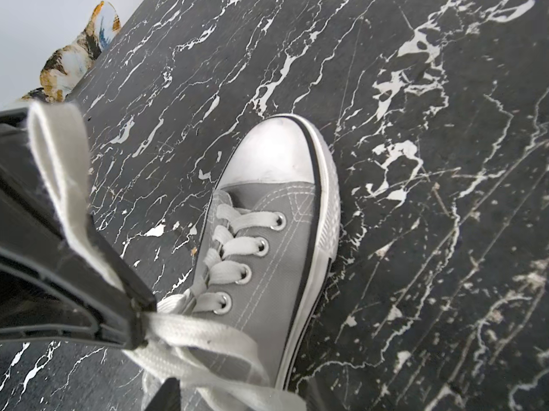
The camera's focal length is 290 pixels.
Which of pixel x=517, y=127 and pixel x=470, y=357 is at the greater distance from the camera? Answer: pixel x=517, y=127
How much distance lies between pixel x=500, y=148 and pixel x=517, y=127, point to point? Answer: ~0.6 in
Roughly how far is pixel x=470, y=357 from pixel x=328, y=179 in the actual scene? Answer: ~4.1 in
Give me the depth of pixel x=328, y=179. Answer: ~6.8 in
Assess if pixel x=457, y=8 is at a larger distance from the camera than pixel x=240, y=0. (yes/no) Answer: no
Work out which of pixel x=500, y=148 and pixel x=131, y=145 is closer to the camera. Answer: pixel x=500, y=148
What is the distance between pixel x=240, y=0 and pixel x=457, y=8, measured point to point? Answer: ~9.4 in
